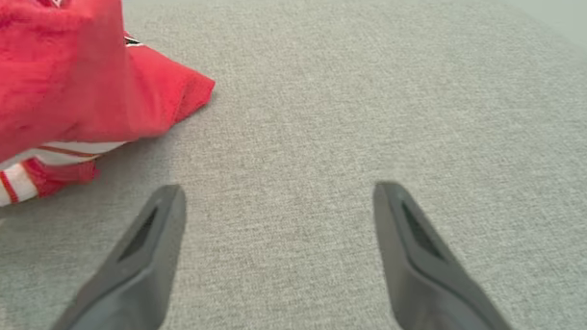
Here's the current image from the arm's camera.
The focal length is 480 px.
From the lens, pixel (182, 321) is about 18cm away.
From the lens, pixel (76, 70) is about 15cm away.
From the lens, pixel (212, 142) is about 25cm away.
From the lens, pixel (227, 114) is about 27cm away.
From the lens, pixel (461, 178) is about 24cm away.
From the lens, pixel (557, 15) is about 86cm away.
